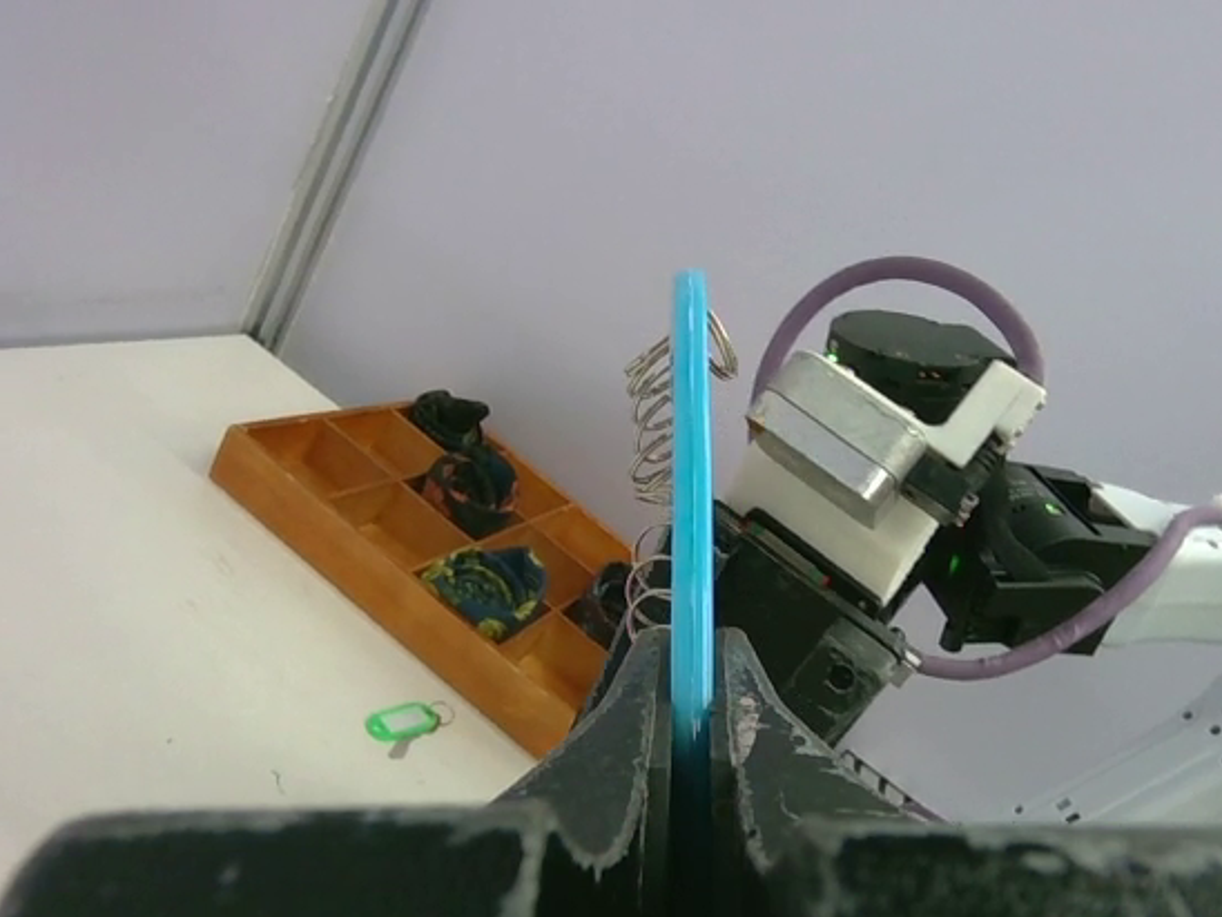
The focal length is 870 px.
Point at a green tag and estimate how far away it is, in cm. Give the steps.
Position in the image: (413, 719)
Edge pixels: (367, 731), (436, 714)
Size in pixels = sqrt((436 - 367)^2 + (731 - 714)^2) = 71 px
Actual size ≈ 4.7 cm
Depth = focal length * actual size / size in pixels = 870 * 4.7 / 71 = 57.6 cm
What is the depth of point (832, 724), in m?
0.247
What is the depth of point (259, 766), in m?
0.475
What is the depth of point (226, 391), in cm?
74.3
